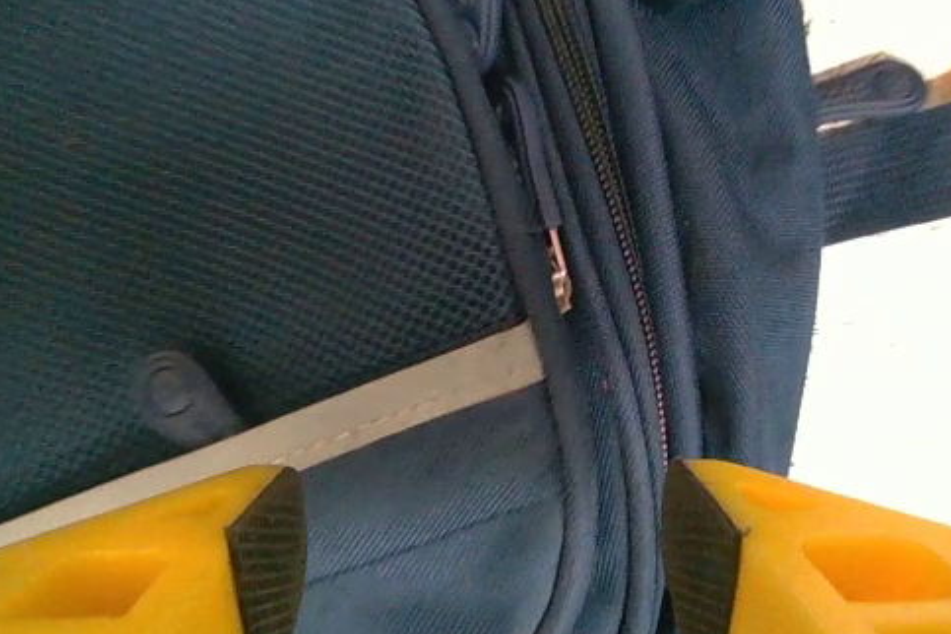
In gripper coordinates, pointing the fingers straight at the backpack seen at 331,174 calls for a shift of 1.0 in left and 0.8 in up.
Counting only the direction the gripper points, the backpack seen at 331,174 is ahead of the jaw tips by 2.0 in.
